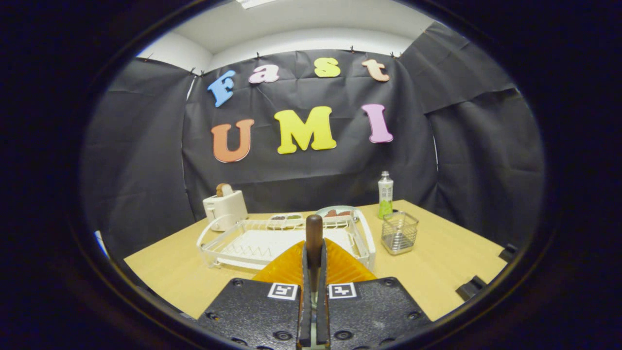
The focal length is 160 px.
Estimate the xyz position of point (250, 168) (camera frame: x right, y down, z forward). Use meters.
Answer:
(-0.393, -0.072, 0.891)

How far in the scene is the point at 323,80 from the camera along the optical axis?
859mm

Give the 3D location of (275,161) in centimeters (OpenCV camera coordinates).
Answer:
(-23.6, -11.9, 89.6)

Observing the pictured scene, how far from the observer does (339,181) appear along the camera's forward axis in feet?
2.989

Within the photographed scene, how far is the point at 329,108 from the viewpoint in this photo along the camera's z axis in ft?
2.877

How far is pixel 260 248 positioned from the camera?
398mm

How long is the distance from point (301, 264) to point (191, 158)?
1.150 metres

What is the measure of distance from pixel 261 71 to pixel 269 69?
6.0cm

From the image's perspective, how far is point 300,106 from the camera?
0.871 meters

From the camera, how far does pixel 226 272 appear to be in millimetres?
264

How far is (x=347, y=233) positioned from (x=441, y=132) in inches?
37.96

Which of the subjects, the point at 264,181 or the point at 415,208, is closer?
the point at 415,208

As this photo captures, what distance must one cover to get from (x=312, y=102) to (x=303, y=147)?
34.1 cm

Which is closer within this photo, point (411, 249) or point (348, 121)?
point (411, 249)

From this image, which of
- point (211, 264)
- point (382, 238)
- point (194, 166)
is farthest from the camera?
point (194, 166)

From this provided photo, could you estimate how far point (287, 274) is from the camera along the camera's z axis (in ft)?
0.263

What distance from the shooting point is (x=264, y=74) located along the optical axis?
2.712 feet

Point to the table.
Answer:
(437, 262)
